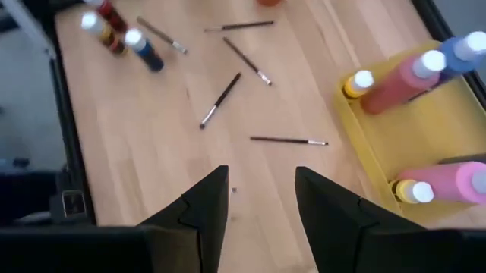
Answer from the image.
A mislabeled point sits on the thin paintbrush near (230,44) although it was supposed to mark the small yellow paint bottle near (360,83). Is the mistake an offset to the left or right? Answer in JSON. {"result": "left"}
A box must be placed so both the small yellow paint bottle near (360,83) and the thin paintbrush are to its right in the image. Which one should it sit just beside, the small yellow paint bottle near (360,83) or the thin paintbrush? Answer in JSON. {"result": "the thin paintbrush"}
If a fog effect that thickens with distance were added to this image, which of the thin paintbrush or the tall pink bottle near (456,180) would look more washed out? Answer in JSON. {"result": "the thin paintbrush"}
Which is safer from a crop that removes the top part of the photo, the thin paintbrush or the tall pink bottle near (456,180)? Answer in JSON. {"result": "the tall pink bottle"}
